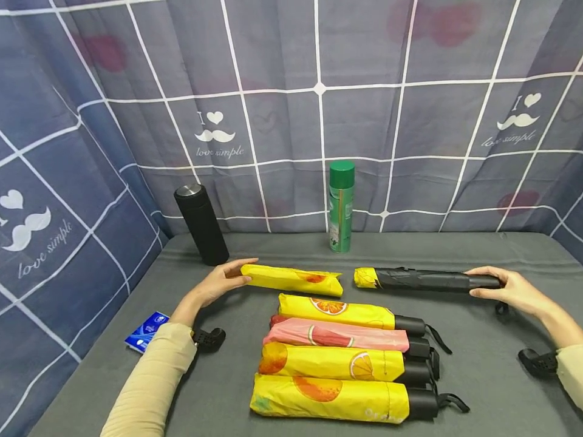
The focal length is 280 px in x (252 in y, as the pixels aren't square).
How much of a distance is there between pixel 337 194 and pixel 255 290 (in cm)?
28.8

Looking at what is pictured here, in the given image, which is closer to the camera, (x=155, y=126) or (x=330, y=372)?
(x=330, y=372)

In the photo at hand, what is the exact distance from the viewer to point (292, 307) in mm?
523

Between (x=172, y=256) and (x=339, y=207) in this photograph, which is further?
(x=172, y=256)

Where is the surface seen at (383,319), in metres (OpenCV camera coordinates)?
(0.163, 0.197, 0.489)

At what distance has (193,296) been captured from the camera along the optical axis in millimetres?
511

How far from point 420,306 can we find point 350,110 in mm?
455

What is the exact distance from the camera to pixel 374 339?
0.46m

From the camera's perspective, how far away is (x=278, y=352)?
451 mm

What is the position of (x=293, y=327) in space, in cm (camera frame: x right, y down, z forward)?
(0.4, 21.0, 48.6)

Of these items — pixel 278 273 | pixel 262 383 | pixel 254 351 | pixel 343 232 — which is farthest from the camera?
pixel 343 232

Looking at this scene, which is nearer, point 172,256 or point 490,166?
point 490,166

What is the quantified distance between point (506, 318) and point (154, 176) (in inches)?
33.09

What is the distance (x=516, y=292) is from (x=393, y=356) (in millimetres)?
248

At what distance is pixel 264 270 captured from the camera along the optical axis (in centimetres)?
56.4

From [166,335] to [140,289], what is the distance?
0.25m

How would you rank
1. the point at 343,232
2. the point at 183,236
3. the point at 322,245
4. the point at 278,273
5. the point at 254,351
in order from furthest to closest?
the point at 183,236, the point at 322,245, the point at 343,232, the point at 278,273, the point at 254,351

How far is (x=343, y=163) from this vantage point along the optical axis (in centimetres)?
55.7

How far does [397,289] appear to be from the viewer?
0.57m

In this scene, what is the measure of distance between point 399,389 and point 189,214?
50.9 cm

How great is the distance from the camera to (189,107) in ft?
1.89

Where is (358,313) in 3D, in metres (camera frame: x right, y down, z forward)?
(0.121, 0.190, 0.504)

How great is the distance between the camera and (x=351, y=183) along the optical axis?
0.57 metres
